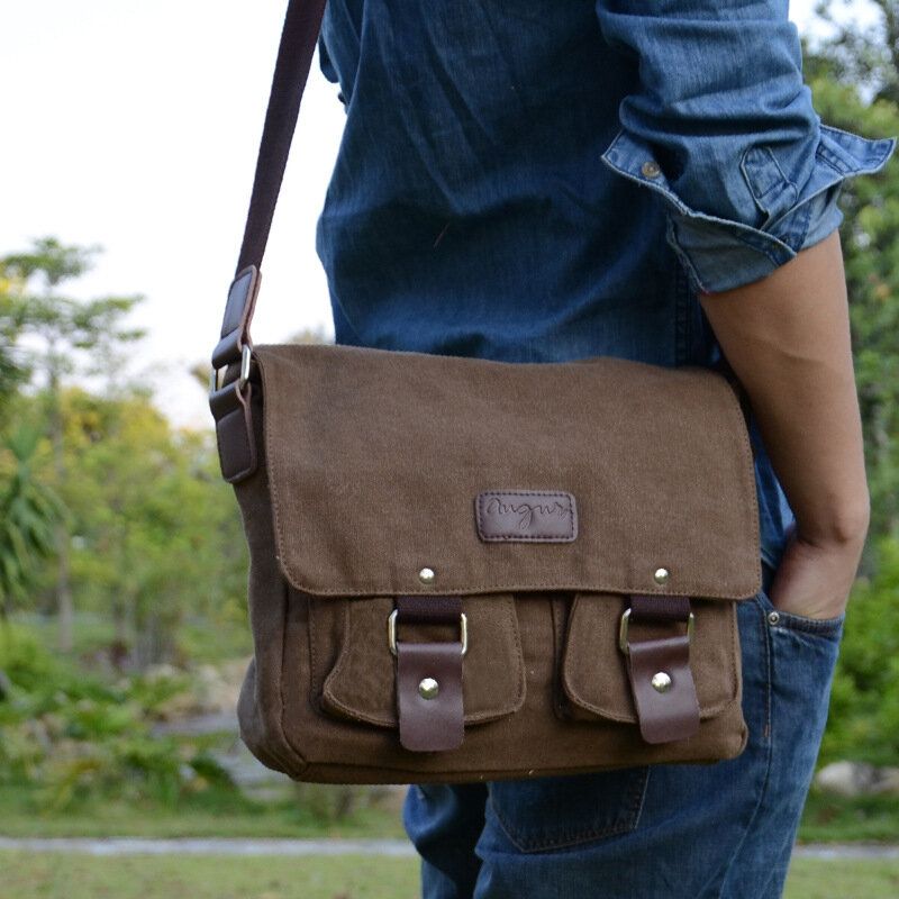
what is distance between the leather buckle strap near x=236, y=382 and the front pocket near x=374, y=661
0.20 metres

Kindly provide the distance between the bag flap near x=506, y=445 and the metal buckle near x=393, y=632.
0.14 metres

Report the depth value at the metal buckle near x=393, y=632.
1.21 metres

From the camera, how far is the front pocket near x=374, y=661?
1.20 metres

